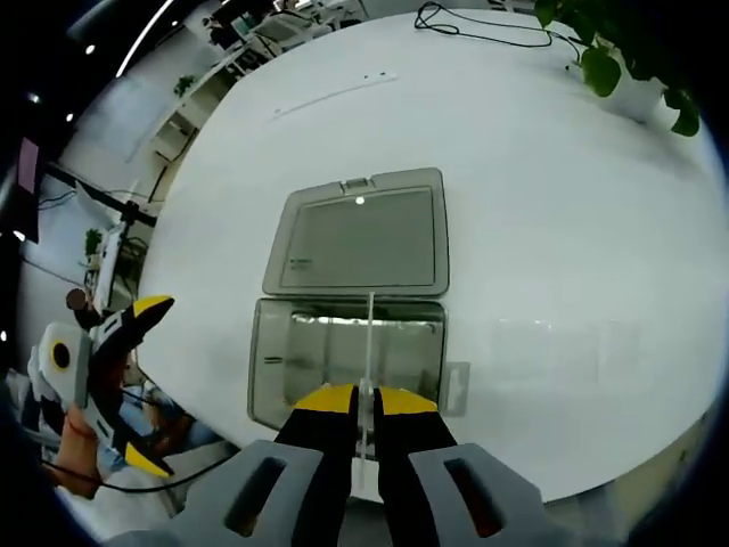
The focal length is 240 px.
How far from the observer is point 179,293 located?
35.0 centimetres

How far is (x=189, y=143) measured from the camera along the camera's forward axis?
3.052 meters

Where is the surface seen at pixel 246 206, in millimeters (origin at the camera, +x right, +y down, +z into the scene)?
(-181, -110, 325)

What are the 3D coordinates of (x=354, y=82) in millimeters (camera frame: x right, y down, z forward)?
(-18, -359, 332)

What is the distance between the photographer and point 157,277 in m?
0.417

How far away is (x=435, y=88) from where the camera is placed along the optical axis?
0.859 ft

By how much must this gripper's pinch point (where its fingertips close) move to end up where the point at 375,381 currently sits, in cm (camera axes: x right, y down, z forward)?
(0.5, 2.5, 6.6)

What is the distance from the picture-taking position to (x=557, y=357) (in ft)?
0.464

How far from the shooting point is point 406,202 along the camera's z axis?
8.01 inches

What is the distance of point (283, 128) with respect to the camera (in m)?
0.360

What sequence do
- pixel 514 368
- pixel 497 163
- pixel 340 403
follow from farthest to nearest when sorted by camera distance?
pixel 497 163 > pixel 514 368 > pixel 340 403

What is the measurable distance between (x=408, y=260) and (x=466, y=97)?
0.262 metres

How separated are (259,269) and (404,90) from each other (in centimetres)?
33.5

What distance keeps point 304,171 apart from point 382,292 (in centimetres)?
21.7

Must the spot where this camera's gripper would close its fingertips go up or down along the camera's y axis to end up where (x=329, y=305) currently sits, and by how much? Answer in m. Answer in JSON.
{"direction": "up", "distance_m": 0.039}

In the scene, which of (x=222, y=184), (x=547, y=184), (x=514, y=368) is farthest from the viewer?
(x=222, y=184)

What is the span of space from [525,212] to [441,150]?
0.113 m

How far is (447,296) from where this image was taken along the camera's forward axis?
0.191 meters

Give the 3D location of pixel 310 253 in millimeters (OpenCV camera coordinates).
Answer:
(-51, -24, 220)

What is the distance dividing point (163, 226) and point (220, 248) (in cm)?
38.9

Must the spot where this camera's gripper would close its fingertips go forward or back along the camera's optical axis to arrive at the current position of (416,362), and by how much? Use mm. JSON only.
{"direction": "forward", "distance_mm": 59}

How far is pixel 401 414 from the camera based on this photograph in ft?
0.270

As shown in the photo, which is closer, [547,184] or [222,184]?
[547,184]

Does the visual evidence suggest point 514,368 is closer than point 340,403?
No

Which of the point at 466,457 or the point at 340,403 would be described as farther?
the point at 340,403

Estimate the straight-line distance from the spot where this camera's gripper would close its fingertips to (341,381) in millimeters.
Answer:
87

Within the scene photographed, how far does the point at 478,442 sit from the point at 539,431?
0.055m
